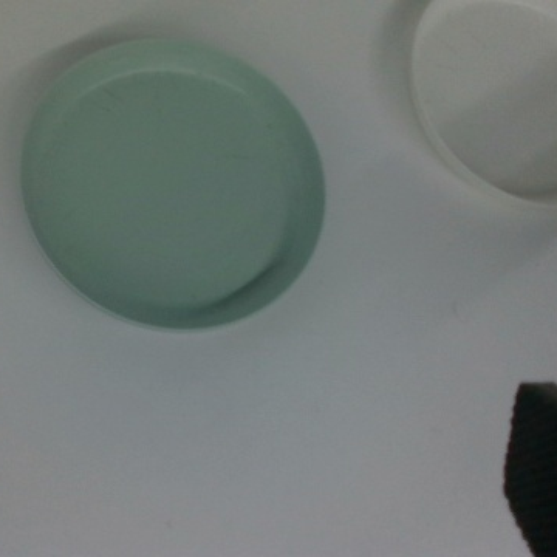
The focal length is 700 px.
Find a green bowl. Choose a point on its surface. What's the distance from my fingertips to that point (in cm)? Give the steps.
Where the fingertips would meet: at (224, 461), depth ≈ 11.9 cm
Green bowl: at (172, 183), depth ≈ 44.4 cm
Ahead = object depth - fingertip depth = 44.4 - 11.9 = 32.5 cm
Right of the fingertips ≈ -2.2 cm
Down from the fingertips ≈ -9.2 cm
Straight-line distance = √(ahead² + right² + down²) = √(32.5² + (-2.2)² + (-9.2)²) = 33.8 cm
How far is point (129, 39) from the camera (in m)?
0.46
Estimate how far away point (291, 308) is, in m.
0.44
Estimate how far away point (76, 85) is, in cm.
43.6
